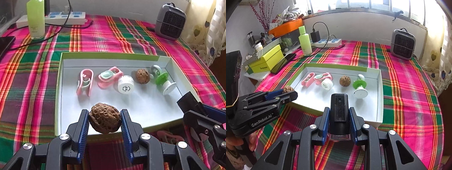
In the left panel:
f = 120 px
I'd like to know the width of the brown walnut at (104, 121). (in cm)
3cm
Depth to the power strip at (64, 17), please. (in cm)
36cm
I want to know how far the white round cap at (125, 84) is from the brown walnut at (104, 121). (in cm)
10cm
Where along the depth axis is the green-rimmed white box at (96, 54), counting from the camera? (in cm)
22cm
